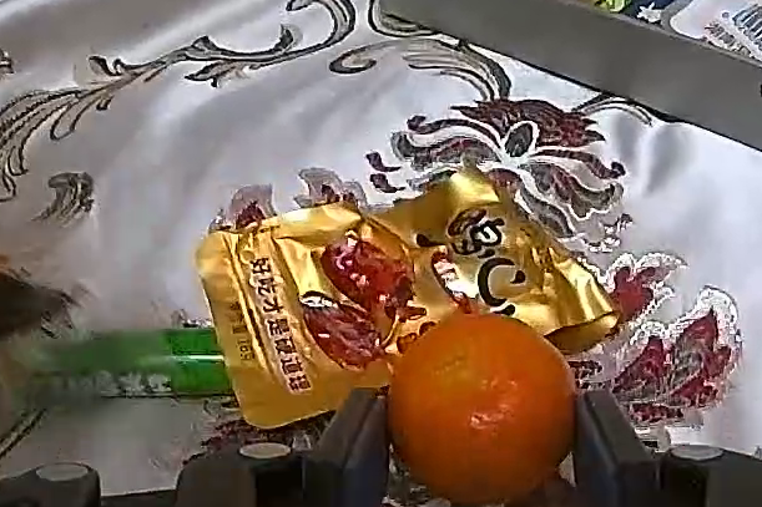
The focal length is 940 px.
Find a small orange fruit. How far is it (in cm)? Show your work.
Position in the image: (480, 398)
Edge pixels: (481, 314), (481, 503)
Span in the image = 503 - 314 = 189 px
Real span ≈ 3.0 cm
Depth = focal length × real span / span in the image = 940 × 3.0 / 189 = 14.9 cm
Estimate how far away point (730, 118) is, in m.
0.28
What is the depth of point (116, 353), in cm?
24.3
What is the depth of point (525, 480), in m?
0.14
